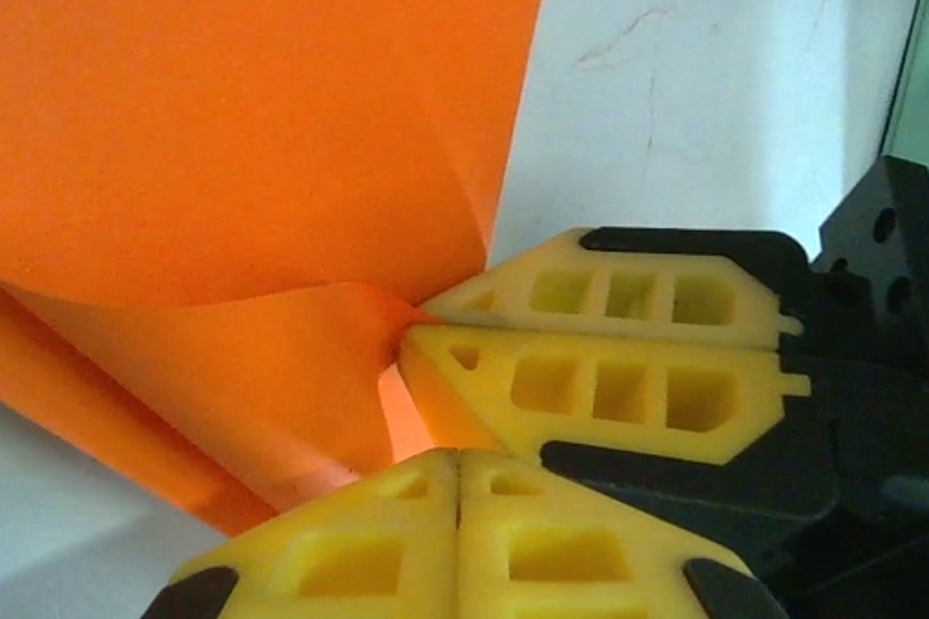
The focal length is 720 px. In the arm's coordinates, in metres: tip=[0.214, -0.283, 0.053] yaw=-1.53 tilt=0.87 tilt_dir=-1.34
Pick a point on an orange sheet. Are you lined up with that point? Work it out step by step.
Orange sheet: pixel (218, 20)
Where the gripper would land if it went straight down: (318, 410)
Offset right in the image ~ -0.006 m
Offset up in the image ~ 0.058 m
Image right, in the arm's axes = (cos(yaw), sin(yaw)) = (cos(-1.53), sin(-1.53)) = (0.041, -0.999)
Image up, in the arm's axes = (-sin(yaw), cos(yaw)) = (0.999, 0.041)
Move = offset right * image right + offset up * image up = -0.006 * (0.041, -0.999) + 0.058 * (0.999, 0.041) = (0.058, 0.008) m
Goal = tip + move = (0.214, -0.283) + (0.058, 0.008) = (0.272, -0.275) m
Length of the move = sqrt(0.058**2 + 0.008**2) = 0.059 m
Lined up (within 0.02 m)? 0.059 >= 0.02, so no
